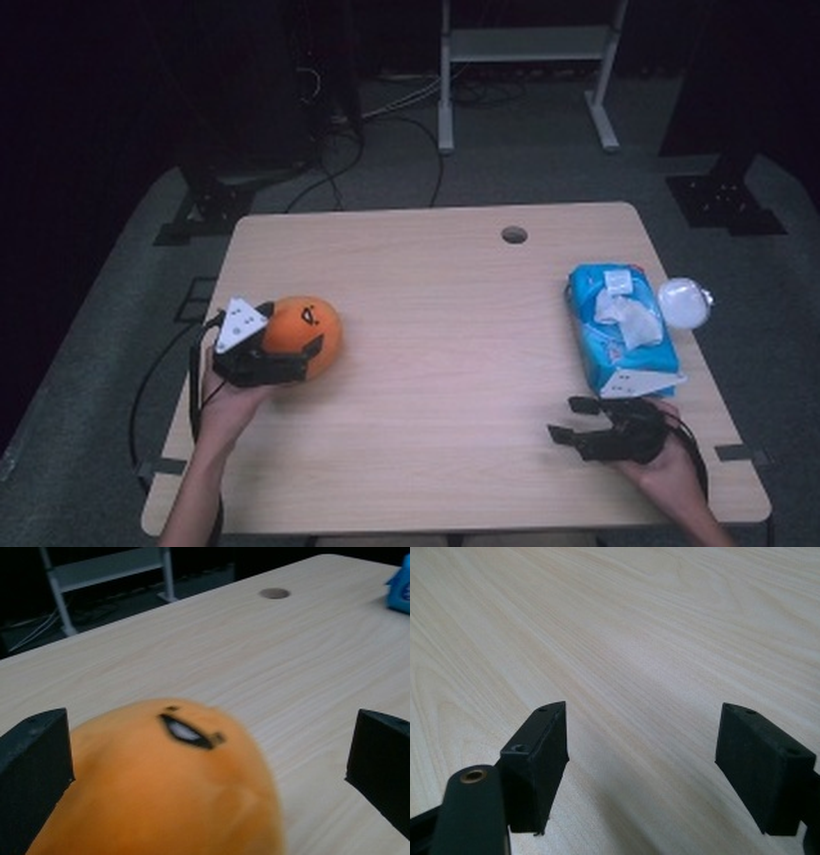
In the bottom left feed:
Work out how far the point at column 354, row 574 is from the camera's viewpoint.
It's 55.6 centimeters away.
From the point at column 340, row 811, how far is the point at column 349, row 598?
I get 37.5 centimeters.
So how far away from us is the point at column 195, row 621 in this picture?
43.8 centimeters or so.
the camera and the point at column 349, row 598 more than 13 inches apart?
Yes.
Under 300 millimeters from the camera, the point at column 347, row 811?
Yes.
